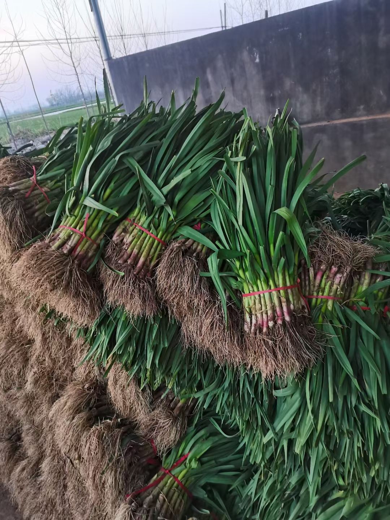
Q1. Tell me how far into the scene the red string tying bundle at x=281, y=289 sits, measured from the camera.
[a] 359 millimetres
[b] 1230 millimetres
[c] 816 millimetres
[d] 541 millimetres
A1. c

